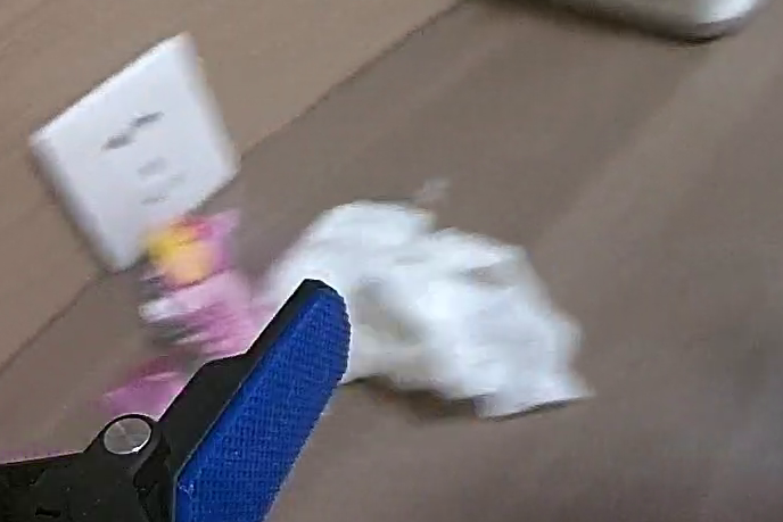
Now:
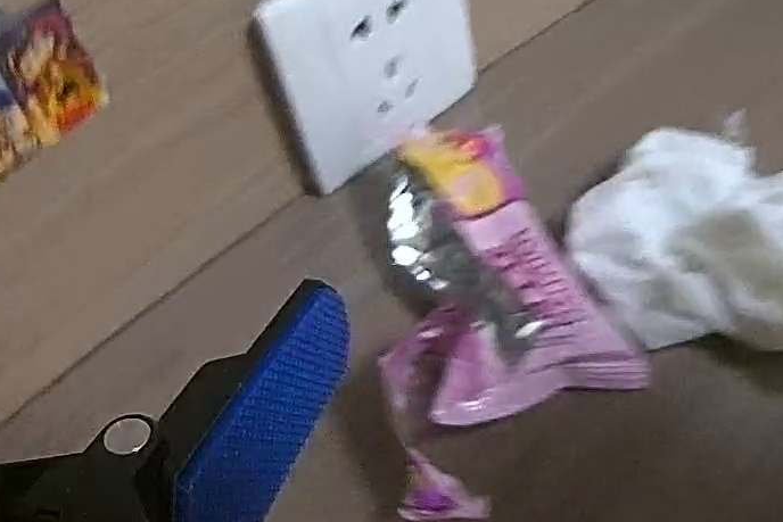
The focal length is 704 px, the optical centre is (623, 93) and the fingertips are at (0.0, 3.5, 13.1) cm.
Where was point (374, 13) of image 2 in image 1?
[124, 128]
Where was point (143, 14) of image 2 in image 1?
out of view
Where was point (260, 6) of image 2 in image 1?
[35, 133]
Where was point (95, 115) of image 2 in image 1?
out of view
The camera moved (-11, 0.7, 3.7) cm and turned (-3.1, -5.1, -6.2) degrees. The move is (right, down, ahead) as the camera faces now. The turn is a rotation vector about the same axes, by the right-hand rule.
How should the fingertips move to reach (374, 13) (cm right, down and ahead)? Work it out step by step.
Same point in image 1: (124, 128)
Lens distortion: too large to triangulate
Depth by eye ≈ 24.1 cm
Right of the camera ≈ -8.9 cm
Down from the camera ≈ -2.9 cm
Offset = (right, down, depth) - fingertips = (-8.9, -2.9, 24.1) - (0.0, 3.5, 13.1) = (-8.9, -6.4, 11.0) cm
Would closing now pinch that exact spot? no
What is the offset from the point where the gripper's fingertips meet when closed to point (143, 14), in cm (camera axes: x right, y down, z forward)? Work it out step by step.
Same point in image 1: out of view, so can't triangulate
Depth by eye ≈ 17.5 cm
Right of the camera ≈ -14.4 cm
Down from the camera ≈ -2.4 cm
Offset = (right, down, depth) - fingertips = (-14.4, -2.4, 17.5) - (0.0, 3.5, 13.1) = (-14.4, -5.9, 4.4) cm
Would closing now pinch that exact spot? no
